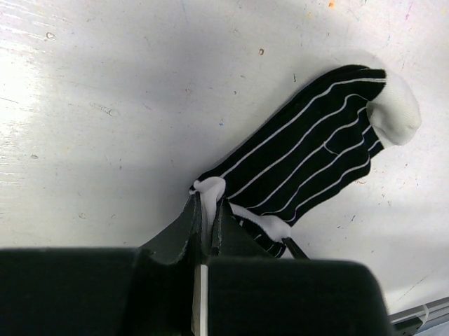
Question: What's the sideways correction so the jaws line up with the black sock seen at (309, 150)? Round it.
Answer: 6 centimetres to the right

Question: Tell me whether the jaws would still fall short of the black sock seen at (309, 150) once pushed 2 centimetres along their axis. Yes or no?
Answer: yes

